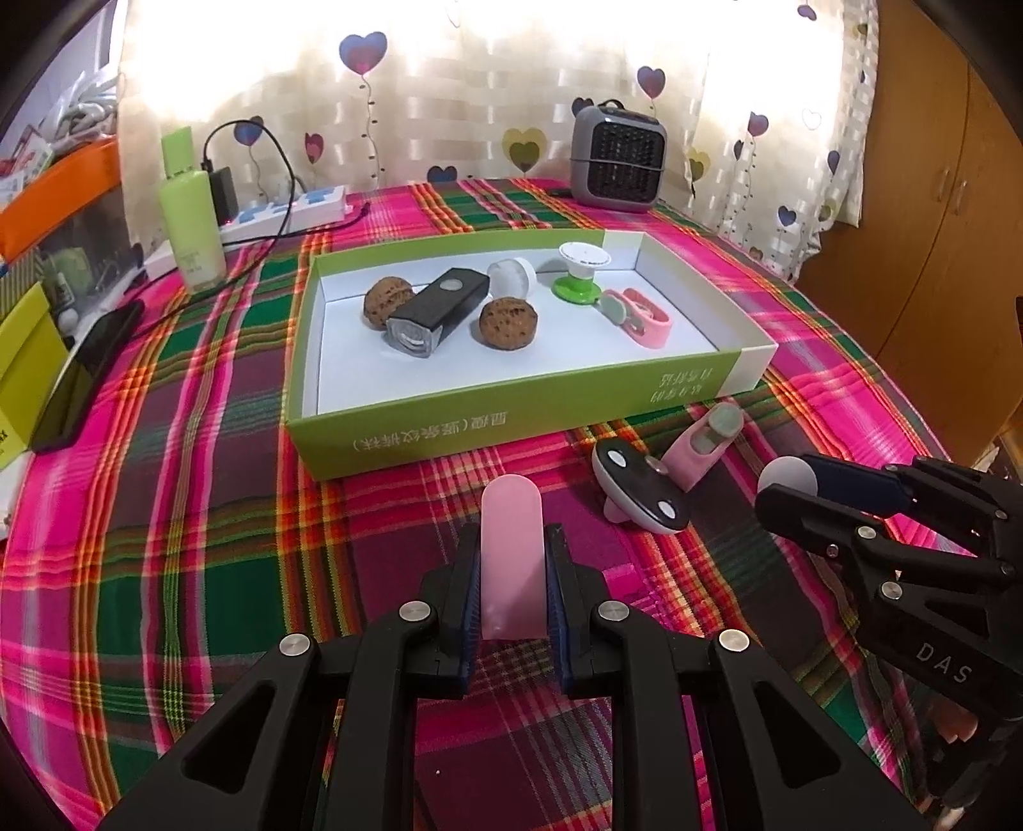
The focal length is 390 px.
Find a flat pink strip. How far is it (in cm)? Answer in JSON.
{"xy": [512, 550], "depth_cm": 10.5}
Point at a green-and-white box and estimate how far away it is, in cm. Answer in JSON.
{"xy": [448, 435], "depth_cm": 14.8}
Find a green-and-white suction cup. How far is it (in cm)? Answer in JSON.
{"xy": [579, 275], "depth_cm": 23.2}
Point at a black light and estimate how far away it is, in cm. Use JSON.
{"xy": [435, 310], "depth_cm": 18.8}
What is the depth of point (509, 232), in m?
0.235
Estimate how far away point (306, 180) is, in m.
0.402
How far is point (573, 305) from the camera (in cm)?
24.1
